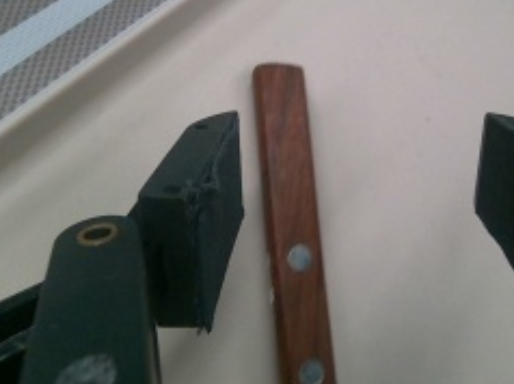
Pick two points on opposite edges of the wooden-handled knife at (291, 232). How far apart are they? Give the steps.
Actual span: about 1.4 cm
Opposite edges: (267, 235), (319, 230)
Span in the image = sqrt((319 - 267)^2 + (235 - 230)^2) = 52 px
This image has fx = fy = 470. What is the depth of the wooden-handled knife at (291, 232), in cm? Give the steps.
Distance from the camera = focal length * actual span / span in the image = 470 * 1.4 / 52 = 12.7 cm
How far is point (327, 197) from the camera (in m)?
0.143
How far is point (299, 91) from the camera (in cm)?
14.8
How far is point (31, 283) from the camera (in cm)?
11.4
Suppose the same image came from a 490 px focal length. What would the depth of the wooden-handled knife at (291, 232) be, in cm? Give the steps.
Distance from the camera = focal length * actual span / span in the image = 490 * 1.4 / 52 = 13.2 cm
